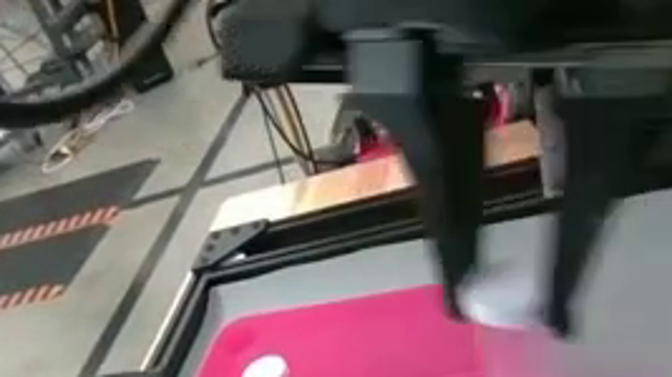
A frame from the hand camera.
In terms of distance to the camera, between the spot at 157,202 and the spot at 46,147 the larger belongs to the spot at 46,147.
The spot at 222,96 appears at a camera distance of 3.98 meters.
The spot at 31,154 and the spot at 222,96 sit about 1.18 meters from each other.
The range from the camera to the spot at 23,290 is 2.88 meters.
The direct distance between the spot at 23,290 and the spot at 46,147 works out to 1.62 meters.
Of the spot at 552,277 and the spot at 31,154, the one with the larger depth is the spot at 31,154.
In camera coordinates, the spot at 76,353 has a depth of 2.36 meters.
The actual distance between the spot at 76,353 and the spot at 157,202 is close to 0.89 meters.
